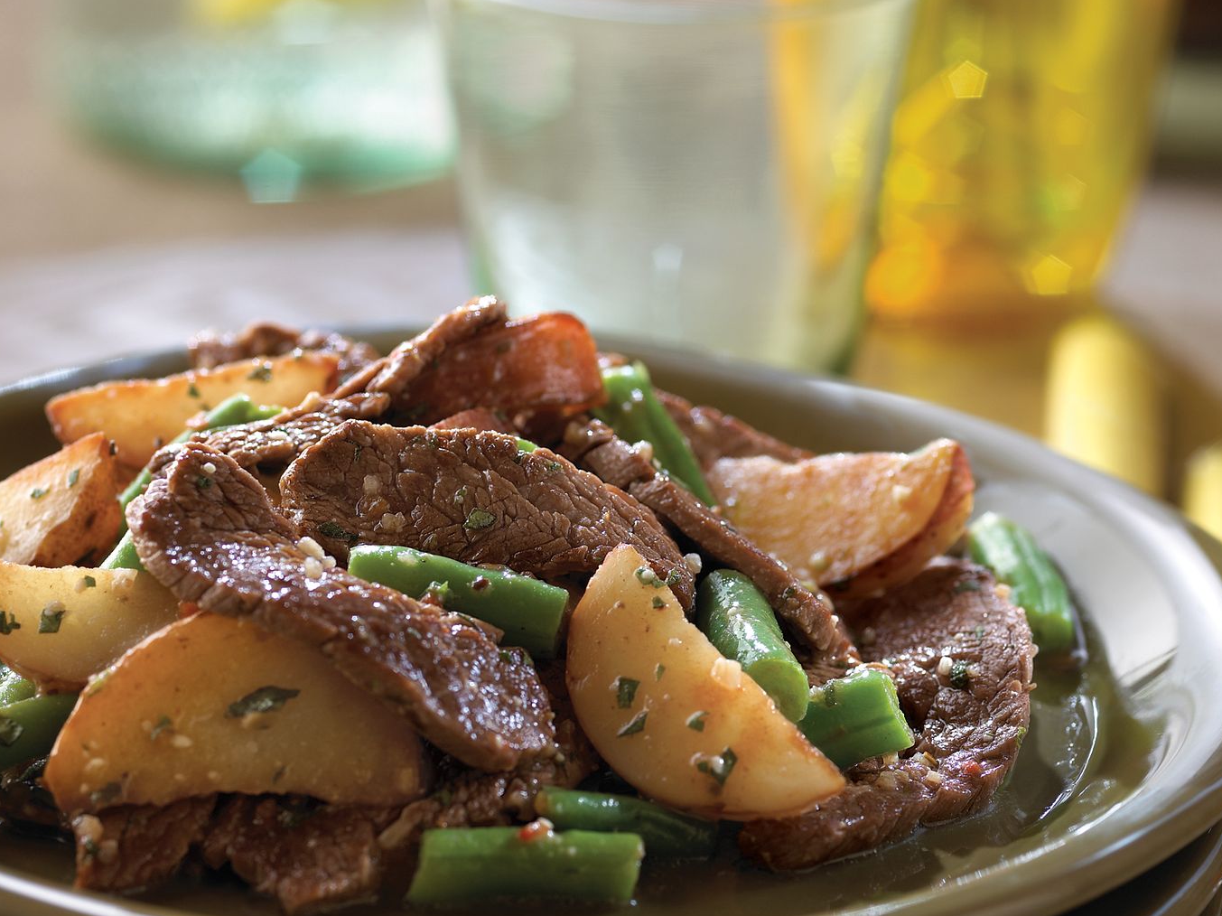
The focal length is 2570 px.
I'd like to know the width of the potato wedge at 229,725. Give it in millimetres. That'd be about 25 millimetres.
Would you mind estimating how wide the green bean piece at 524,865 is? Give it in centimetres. Approximately 1.0 centimetres.
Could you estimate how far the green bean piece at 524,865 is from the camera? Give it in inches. Somewhere near 14.4 inches.
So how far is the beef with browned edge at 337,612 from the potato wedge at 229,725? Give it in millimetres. Best guess: 24 millimetres.
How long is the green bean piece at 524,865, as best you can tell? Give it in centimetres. 3.2 centimetres.
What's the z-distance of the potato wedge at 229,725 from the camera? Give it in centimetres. About 37.5 centimetres.
